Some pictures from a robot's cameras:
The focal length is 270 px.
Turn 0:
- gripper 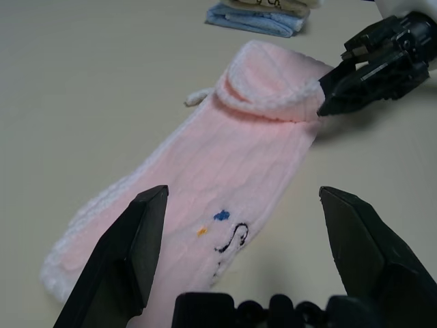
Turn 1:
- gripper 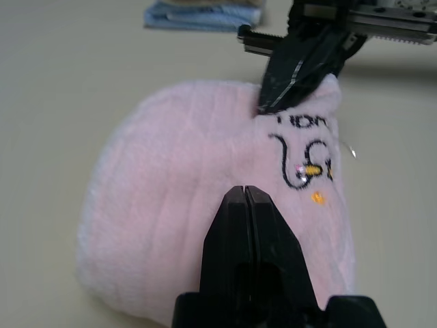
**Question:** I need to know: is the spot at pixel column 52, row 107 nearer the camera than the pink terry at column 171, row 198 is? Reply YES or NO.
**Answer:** NO.

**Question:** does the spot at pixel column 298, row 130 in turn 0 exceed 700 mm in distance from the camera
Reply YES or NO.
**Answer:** NO.

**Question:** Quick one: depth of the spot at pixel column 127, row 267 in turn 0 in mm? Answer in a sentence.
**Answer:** That's 76 mm.

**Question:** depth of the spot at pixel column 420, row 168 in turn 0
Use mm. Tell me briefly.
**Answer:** 246 mm, roughly.

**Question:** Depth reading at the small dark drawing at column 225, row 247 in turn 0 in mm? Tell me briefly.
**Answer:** Looks like 186 mm.

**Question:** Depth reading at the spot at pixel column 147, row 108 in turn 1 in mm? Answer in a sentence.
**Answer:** It's roughly 140 mm from the lens.

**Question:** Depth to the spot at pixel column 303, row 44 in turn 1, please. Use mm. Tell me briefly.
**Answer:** Roughly 169 mm from the viewpoint.

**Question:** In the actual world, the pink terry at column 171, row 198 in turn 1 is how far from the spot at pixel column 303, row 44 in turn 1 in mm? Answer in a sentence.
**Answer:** I'd say 129 mm.

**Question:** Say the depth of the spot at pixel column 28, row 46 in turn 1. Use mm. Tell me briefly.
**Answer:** Roughly 396 mm from the viewpoint.

